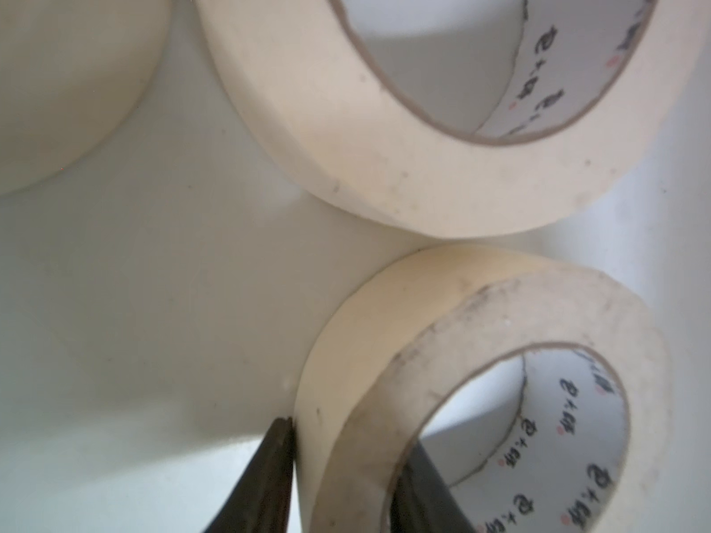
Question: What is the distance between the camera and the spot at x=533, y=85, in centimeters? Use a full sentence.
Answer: The camera is separated from the spot at x=533, y=85 by 8.8 cm.

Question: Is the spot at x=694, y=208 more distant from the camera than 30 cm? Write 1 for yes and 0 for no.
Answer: 0

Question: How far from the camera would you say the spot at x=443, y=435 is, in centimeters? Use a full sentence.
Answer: The camera is separated from the spot at x=443, y=435 by 11.7 cm.

